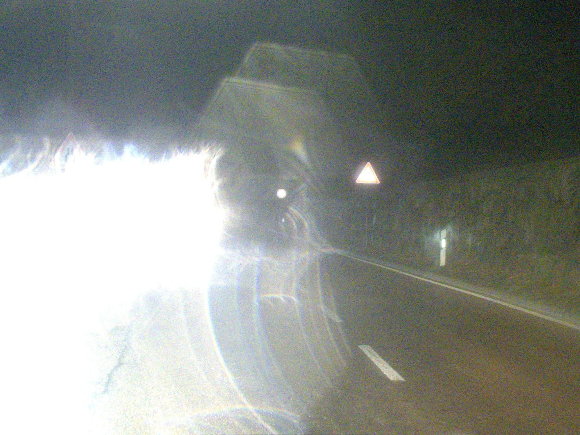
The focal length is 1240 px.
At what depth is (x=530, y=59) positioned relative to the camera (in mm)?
36426

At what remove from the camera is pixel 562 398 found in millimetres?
10526

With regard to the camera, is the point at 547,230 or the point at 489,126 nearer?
the point at 547,230

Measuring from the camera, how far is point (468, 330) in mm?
16221

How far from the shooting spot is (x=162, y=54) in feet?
82.9

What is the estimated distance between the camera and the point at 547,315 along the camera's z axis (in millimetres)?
18727

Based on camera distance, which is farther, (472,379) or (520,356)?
(520,356)

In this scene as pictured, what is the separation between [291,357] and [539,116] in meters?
26.8

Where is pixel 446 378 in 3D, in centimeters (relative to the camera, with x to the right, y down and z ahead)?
(145, 148, 1147)

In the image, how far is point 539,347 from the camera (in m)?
14.4

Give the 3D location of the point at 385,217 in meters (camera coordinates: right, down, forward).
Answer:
(3.38, 0.00, 43.72)

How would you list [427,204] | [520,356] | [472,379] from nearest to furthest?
[472,379], [520,356], [427,204]

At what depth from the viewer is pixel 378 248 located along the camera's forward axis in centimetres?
4111

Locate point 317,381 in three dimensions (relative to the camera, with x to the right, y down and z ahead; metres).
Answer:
(0.26, 1.51, 11.50)

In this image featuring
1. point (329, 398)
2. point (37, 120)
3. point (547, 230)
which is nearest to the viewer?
point (329, 398)

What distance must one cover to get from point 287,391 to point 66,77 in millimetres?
15583

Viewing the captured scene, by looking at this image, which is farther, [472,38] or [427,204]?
[472,38]

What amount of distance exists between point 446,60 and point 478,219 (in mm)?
26812

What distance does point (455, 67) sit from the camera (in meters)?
46.9

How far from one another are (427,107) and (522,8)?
1135 centimetres

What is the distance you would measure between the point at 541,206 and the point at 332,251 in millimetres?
20491

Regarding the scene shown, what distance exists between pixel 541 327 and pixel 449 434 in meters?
8.61

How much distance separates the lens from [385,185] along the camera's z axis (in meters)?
43.8
